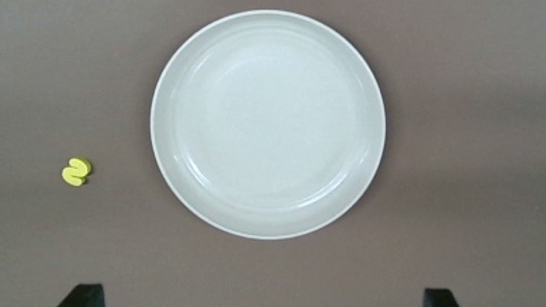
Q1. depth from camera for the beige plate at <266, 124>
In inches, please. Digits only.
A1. 18.9

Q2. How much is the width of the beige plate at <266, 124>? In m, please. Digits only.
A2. 0.199

